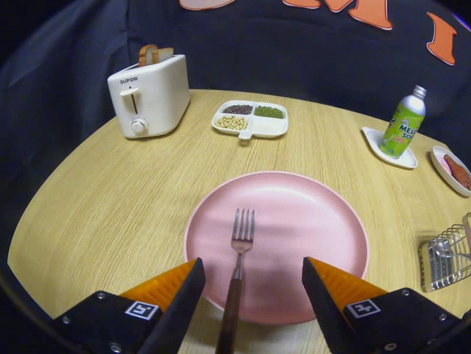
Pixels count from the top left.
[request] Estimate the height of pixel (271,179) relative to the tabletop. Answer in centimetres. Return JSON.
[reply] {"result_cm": 1.9}
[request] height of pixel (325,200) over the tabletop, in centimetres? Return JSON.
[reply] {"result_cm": 1.6}
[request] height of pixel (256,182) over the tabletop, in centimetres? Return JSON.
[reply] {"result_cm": 1.7}
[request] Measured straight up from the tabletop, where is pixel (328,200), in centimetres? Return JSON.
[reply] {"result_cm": 1.8}
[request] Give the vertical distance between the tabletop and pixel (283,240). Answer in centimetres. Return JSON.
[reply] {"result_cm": 0.0}
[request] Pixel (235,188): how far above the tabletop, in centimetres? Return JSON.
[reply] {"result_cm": 1.9}
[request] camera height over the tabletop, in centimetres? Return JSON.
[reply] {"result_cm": 20.9}
